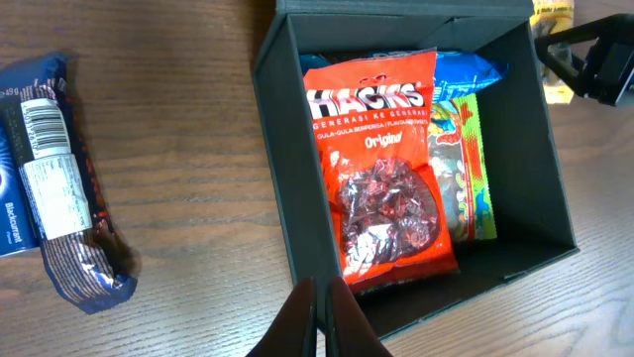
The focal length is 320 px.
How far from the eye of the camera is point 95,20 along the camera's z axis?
202 mm

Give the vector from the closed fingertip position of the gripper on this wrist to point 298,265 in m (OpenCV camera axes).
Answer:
(-0.013, 0.025, 0.124)

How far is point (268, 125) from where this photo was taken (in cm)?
22.6

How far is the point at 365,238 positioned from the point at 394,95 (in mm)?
97

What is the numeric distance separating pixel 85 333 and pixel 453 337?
282mm

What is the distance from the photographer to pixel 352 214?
19.9 cm

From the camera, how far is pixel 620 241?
1.296 ft

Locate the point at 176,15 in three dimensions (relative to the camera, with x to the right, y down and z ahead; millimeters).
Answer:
(-99, -113, 221)

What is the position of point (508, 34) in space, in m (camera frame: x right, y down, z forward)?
(0.152, -0.117, 0.257)

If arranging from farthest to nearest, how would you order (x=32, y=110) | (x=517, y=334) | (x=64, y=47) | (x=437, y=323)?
(x=517, y=334) > (x=437, y=323) > (x=64, y=47) > (x=32, y=110)

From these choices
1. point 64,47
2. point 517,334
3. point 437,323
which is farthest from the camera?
point 517,334

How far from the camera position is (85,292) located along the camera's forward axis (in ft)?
0.558

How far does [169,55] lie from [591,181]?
0.469 m

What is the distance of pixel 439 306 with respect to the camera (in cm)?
18.2

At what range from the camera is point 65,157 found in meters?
0.168

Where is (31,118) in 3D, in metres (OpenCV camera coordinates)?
(-0.148, -0.031, 0.163)

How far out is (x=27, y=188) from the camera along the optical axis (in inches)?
6.43

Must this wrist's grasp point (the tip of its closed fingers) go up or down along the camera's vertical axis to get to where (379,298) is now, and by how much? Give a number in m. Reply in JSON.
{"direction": "down", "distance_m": 0.043}

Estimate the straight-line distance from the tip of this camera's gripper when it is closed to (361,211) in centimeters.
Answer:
11.0

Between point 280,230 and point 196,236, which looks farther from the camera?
point 280,230

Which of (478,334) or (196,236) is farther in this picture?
(478,334)

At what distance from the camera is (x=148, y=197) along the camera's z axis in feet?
0.672

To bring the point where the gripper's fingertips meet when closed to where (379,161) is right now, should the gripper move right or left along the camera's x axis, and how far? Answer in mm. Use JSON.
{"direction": "right", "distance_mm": 40}

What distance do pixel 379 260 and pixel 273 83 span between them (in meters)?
0.130

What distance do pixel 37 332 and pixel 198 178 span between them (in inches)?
4.81

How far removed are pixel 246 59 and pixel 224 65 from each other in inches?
0.67
